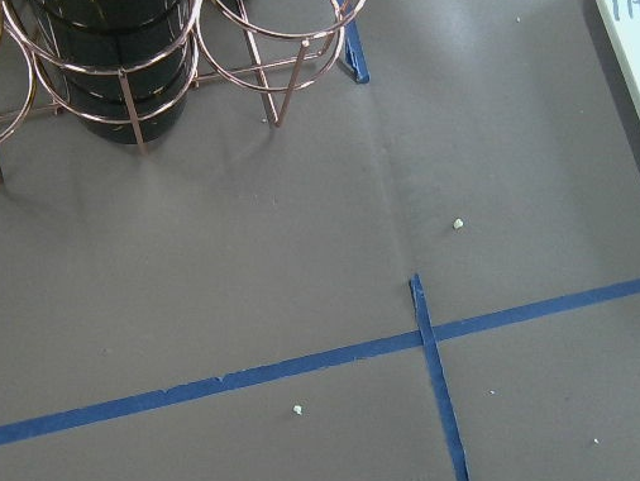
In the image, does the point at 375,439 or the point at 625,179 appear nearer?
the point at 375,439

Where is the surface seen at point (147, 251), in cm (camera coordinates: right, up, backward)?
(-10.4, -0.7, -35.2)

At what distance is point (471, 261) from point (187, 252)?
186 millimetres

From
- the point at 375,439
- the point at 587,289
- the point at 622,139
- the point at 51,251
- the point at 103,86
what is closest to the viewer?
the point at 103,86

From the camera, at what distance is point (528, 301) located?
1.320ft

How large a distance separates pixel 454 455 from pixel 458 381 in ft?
0.145

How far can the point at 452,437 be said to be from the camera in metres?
0.373

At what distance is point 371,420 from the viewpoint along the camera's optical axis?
0.363 metres

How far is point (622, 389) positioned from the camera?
40.6cm

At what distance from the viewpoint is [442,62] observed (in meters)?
0.423

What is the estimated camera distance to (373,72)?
41.0cm

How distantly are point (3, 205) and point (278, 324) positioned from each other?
0.585 ft

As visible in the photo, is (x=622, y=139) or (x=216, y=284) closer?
(x=216, y=284)

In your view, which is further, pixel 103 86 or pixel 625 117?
pixel 625 117

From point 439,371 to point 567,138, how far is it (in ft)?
0.642

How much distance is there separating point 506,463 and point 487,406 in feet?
0.118

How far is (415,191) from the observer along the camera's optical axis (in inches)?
15.72

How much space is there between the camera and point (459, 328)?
15.27 inches

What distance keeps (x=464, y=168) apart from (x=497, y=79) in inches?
2.99

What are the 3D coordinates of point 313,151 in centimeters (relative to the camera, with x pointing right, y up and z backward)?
(-0.5, 5.9, -38.8)

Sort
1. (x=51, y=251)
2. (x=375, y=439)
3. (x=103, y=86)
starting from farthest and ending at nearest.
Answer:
1. (x=375, y=439)
2. (x=51, y=251)
3. (x=103, y=86)

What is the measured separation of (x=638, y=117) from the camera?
17.80 inches

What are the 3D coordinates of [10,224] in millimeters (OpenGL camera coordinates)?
(-181, 9, -336)
